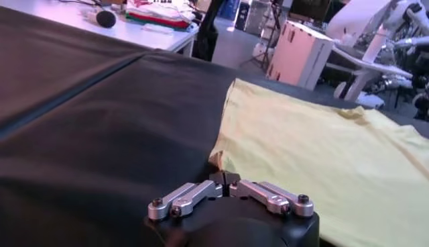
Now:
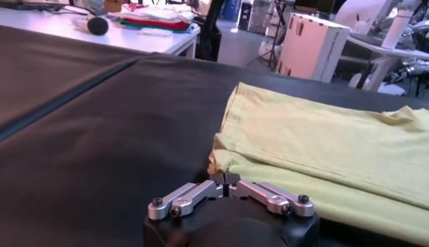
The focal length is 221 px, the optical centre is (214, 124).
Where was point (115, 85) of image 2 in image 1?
[126, 76]
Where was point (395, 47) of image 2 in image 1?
[374, 61]
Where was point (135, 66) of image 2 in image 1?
[142, 61]
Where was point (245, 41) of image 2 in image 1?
[240, 42]
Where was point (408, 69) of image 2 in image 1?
[386, 82]
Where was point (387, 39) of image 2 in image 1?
[367, 53]
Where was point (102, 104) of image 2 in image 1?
[116, 91]
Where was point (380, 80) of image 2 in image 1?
[359, 90]
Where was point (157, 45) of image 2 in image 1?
[159, 41]
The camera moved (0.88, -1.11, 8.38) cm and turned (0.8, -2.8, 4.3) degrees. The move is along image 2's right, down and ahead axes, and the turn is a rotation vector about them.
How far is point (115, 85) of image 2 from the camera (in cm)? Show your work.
Same point in image 1: (126, 76)
Lens distortion: small
With the camera's turn undone = (126, 76) rotated by (-0.8, 2.8, -4.3) degrees = (135, 86)
Shift in x = 135 - 115 = 20 px
Pixels from centre = 135 - 214 = -79 px
Depth = (focal length · move right - pixels from centre · move ahead) / shift = (221 · 0.88 - (-79) · 8.38) / 20 = (194.48 - (-662.02)) / 20 = 856.5 / 20 = 42.8 cm
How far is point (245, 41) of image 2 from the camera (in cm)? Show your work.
Same point in image 1: (240, 42)
Lens distortion: small
With the camera's turn undone = (240, 42) rotated by (-0.8, 2.8, -4.3) degrees = (245, 43)
Shift in y = 43 - 41 = 2 px, too small to triangulate
Depth ≈ 470.0 cm
